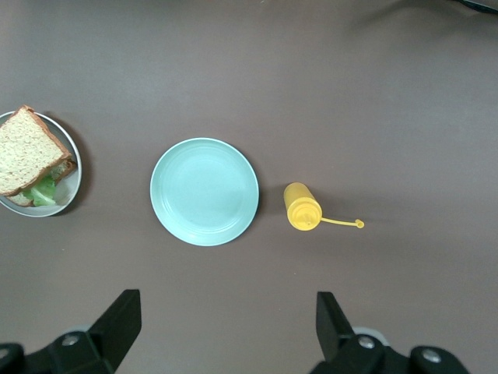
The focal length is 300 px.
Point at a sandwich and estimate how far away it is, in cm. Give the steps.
Location: (35, 160)
Edge pixels: (38, 117), (38, 206)
Size in the image = 206 - 117 = 89 px
Real size ≈ 16.0 cm
Depth = focal length · real size / size in the image = 300 · 16.0 / 89 = 53.9 cm
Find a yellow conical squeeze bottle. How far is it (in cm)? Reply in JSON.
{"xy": [303, 208], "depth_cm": 40.6}
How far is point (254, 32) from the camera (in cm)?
51.1
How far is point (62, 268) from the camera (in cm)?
62.3
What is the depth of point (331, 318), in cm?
12.0
